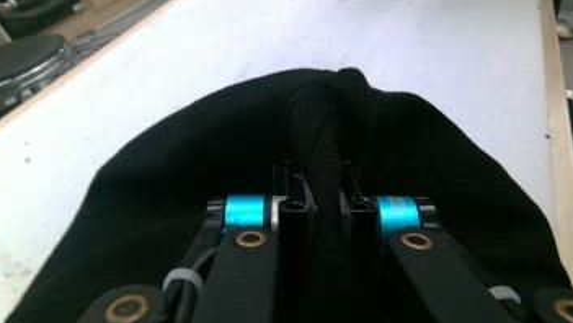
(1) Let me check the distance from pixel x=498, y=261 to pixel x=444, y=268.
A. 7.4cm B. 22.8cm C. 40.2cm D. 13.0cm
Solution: A
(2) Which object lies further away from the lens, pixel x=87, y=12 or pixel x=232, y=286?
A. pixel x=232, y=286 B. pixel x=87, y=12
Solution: B
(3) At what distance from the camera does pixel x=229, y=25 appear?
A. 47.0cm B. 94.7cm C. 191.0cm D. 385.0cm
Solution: A
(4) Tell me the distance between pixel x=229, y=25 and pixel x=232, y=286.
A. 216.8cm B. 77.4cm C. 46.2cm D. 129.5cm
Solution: C
